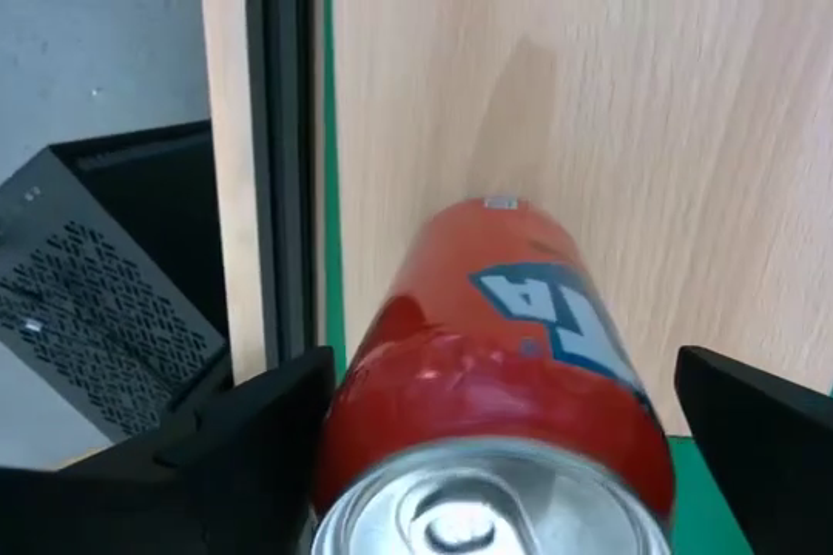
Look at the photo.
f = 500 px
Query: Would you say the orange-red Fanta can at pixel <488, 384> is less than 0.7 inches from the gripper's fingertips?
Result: no
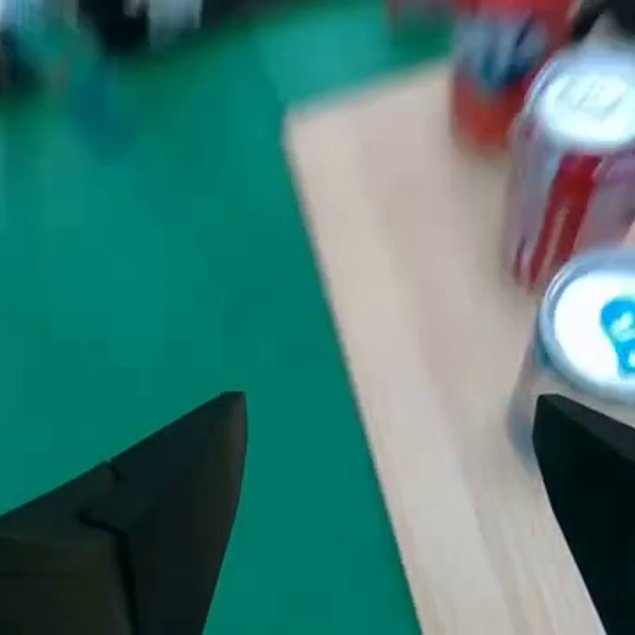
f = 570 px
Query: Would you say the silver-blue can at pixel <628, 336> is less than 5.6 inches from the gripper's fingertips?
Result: yes
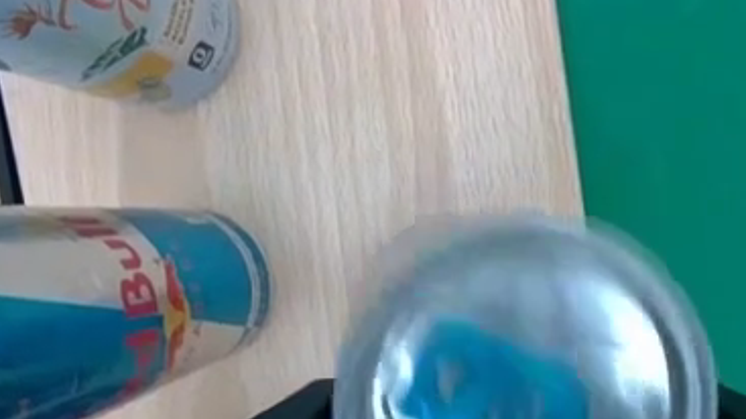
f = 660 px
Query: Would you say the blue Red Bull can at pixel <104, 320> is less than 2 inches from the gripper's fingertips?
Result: no
